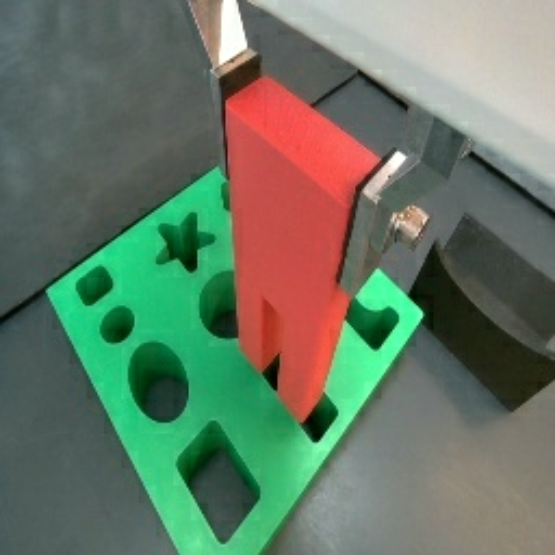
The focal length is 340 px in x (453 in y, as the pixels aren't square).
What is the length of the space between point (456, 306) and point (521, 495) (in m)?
0.121

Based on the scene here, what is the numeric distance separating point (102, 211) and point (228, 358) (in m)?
0.206

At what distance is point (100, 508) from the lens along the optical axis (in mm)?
253

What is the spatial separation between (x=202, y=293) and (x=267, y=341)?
90 millimetres

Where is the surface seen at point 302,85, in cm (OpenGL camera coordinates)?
(4.8, 22.3, -51.7)

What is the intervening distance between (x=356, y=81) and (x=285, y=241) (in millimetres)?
506

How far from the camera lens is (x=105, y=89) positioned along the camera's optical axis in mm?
356

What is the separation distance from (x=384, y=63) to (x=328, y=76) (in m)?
0.521

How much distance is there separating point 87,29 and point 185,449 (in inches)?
12.75

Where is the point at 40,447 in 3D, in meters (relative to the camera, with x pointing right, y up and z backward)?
(-0.186, -0.101, -0.271)

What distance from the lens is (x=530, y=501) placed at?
26.7 cm

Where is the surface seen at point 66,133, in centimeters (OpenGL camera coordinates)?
(-20.6, 11.1, -33.8)

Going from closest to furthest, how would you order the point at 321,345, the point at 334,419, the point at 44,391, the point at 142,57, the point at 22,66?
the point at 321,345 → the point at 334,419 → the point at 44,391 → the point at 22,66 → the point at 142,57

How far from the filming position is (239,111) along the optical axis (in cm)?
13.1

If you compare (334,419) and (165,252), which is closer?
(334,419)

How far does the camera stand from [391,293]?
0.295 m

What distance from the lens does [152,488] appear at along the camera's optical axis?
0.708 ft

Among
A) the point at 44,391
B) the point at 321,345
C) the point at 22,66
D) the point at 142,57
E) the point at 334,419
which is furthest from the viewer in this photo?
the point at 142,57

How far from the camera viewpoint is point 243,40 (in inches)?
5.40

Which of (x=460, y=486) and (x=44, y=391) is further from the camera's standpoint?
(x=44, y=391)

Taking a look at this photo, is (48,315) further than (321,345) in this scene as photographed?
Yes

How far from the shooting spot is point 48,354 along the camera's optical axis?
30.7cm

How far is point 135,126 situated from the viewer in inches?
14.83
